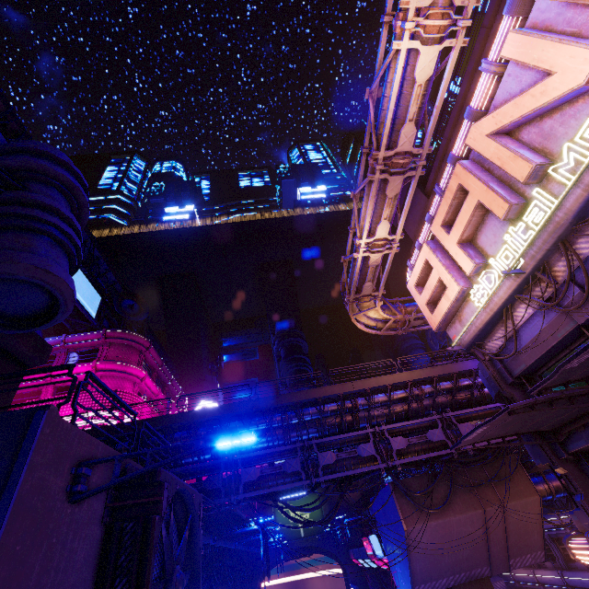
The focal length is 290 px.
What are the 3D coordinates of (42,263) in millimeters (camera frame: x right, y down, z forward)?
(-6687, -819, 7824)

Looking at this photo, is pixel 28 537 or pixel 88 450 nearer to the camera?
pixel 28 537

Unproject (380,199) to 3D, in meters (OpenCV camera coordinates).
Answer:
(4.78, -5.30, 16.38)

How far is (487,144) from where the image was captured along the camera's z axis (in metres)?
10.4

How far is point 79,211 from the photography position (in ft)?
39.1

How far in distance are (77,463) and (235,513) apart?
7963 mm

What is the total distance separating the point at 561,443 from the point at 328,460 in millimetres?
12390

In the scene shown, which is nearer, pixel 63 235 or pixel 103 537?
pixel 103 537

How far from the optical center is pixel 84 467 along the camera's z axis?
5344 millimetres

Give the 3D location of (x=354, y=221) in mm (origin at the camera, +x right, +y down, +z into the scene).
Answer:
(3800, -4612, 18562)

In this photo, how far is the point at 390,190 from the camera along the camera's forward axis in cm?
1520

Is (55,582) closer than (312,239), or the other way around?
(55,582)

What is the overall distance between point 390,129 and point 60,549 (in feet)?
54.4

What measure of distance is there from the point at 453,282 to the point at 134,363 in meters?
38.8

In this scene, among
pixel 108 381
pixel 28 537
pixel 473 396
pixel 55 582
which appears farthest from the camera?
pixel 108 381

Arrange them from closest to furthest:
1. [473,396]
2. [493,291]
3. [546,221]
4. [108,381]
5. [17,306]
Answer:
[17,306] → [546,221] → [493,291] → [473,396] → [108,381]

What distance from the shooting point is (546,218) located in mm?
8828

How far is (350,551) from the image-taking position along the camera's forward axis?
41.3 meters

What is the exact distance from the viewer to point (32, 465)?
174 inches

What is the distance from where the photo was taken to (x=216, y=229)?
251ft

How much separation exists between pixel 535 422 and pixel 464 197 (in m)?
8.96

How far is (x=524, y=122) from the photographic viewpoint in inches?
373

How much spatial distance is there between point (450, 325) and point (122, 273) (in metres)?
74.1
